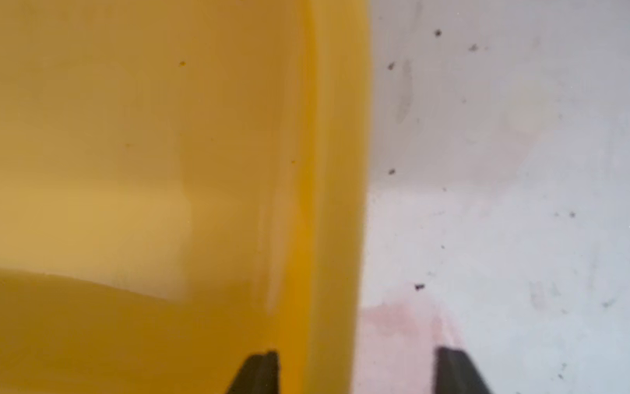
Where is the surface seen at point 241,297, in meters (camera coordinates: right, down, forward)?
(-0.017, 0.021, 0.137)

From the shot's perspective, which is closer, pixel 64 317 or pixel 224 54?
pixel 224 54

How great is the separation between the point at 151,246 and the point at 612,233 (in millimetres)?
111

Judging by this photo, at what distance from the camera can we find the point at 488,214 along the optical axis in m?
0.126

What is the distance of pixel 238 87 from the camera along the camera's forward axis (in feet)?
0.391

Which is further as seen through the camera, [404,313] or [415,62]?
[404,313]

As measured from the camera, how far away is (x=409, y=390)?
0.475ft

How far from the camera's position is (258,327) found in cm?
13.8

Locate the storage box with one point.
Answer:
(336,35)

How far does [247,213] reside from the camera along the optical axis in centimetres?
12.9

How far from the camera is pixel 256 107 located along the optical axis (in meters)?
0.120

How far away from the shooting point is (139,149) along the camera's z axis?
0.420ft

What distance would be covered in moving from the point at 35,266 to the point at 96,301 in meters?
0.017

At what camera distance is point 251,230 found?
0.130 metres

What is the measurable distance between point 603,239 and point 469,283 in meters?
0.033

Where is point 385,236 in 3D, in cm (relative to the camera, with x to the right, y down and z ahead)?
(1.8, 0.8, 13.1)
